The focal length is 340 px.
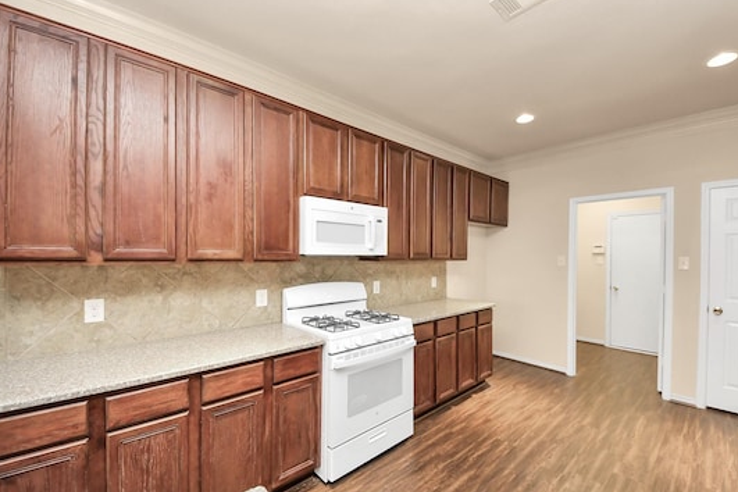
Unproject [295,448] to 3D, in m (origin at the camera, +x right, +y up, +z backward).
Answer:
(-0.43, -1.21, -2.04)

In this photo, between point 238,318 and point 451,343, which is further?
point 451,343

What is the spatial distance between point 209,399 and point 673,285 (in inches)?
161

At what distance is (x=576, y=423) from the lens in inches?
110

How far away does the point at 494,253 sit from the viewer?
4759 millimetres

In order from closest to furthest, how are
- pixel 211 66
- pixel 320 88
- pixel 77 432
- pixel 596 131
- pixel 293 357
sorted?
pixel 77 432, pixel 293 357, pixel 211 66, pixel 320 88, pixel 596 131

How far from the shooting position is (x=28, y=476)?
1.36 m

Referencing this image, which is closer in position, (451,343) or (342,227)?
(342,227)

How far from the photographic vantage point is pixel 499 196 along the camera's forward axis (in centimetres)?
441

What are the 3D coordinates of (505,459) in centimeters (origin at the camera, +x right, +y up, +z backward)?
(98, -152, -233)

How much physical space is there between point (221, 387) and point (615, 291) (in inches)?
223

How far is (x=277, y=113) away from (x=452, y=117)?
5.84ft

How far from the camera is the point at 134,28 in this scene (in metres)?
2.11

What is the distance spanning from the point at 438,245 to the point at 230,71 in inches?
90.6

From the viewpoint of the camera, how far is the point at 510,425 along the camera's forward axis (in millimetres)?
2783

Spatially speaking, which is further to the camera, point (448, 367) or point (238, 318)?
point (448, 367)

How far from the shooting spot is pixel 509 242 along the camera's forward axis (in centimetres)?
458

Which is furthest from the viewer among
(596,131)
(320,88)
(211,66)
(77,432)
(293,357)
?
(596,131)

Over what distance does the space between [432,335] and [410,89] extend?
2090mm

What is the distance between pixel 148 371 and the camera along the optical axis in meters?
1.61

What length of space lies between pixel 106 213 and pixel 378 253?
1757 mm

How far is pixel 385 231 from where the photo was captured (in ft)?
9.41

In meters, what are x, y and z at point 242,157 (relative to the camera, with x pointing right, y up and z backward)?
(-0.76, 0.54, -2.17)
